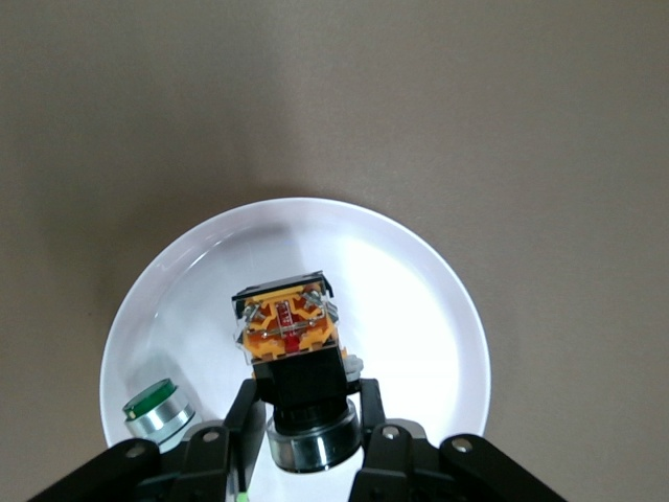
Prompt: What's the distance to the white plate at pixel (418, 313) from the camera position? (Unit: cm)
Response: 20.3 centimetres.

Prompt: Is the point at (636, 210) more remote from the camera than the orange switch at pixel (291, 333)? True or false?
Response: True.

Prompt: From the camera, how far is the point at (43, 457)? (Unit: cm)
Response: 20.0 centimetres.

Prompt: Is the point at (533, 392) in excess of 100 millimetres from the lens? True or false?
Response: True.

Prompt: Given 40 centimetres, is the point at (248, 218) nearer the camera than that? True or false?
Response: True.

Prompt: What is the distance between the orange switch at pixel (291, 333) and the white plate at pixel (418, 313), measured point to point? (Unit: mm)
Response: 86 millimetres.

